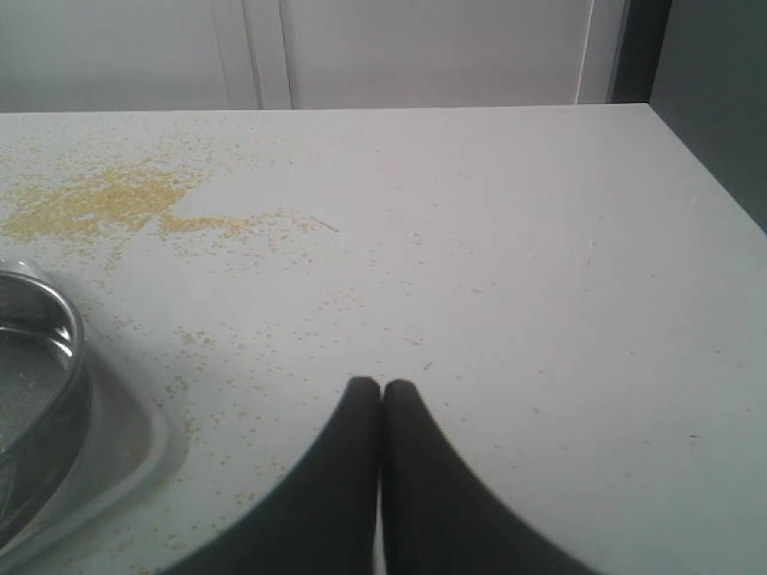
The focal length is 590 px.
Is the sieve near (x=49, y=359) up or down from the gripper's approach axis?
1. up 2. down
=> 2
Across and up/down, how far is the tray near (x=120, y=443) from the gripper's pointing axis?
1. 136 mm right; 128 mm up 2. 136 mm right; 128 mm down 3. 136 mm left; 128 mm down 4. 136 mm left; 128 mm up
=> 3
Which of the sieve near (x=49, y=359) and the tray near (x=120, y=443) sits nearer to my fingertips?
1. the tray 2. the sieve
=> 1
